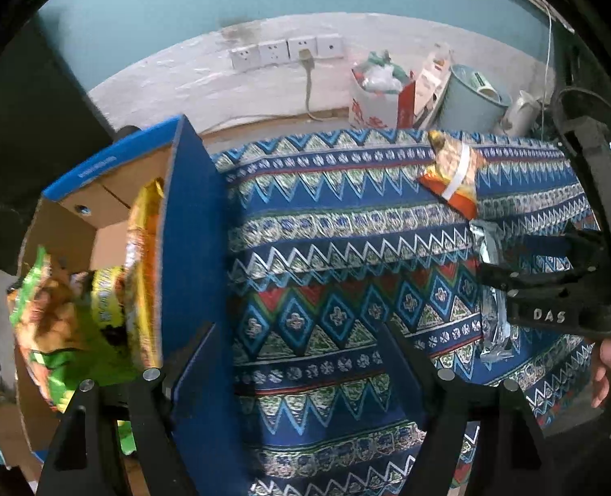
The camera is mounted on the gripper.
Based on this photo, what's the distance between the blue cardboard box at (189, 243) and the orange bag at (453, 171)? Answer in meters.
Best guess: 0.247 m.

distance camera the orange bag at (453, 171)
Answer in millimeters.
213 mm or so.

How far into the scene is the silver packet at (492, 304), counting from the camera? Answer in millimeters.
I'd say 191 mm.

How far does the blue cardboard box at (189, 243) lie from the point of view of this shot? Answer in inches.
Approximately 5.8 in.

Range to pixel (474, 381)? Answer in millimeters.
It's about 172 mm away.

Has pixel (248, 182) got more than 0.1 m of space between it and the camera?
Yep

